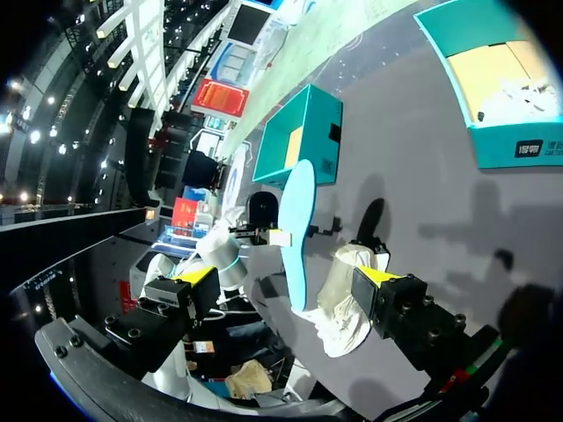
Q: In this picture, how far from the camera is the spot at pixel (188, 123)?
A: ~6.297m
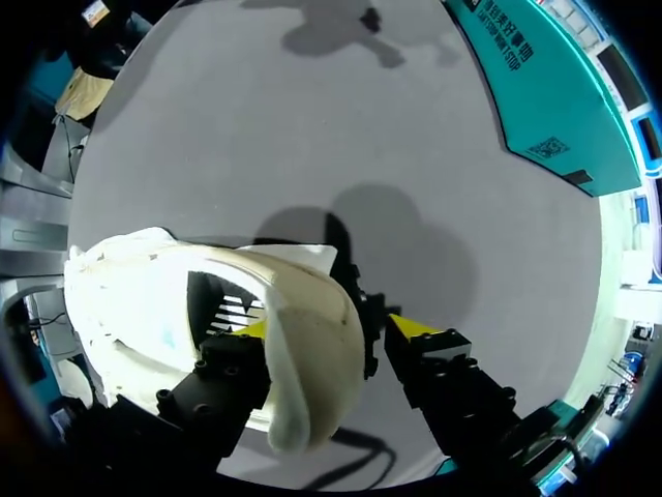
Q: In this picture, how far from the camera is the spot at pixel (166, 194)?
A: ~0.156m
